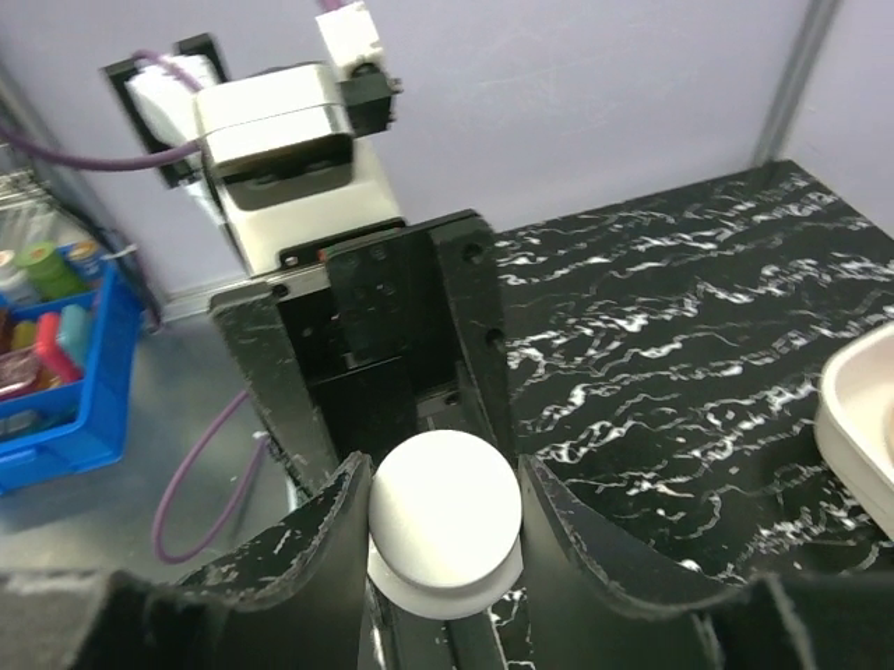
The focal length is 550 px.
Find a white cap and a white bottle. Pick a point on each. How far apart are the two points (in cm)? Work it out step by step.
White cap: pixel (444, 499), depth ≈ 13.2 cm
White bottle: pixel (17, 289), depth ≈ 64.1 cm
Gap in the image plane ≈ 52.3 cm
Depth gap = 64.1 - 13.2 = 50.9 cm
Total distance = √(gap in the image plane² + depth gap²) = √(52.3² + 50.9²) = 73.0 cm
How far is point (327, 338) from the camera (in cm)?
21.1
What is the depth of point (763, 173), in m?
0.797
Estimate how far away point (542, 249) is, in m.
0.750
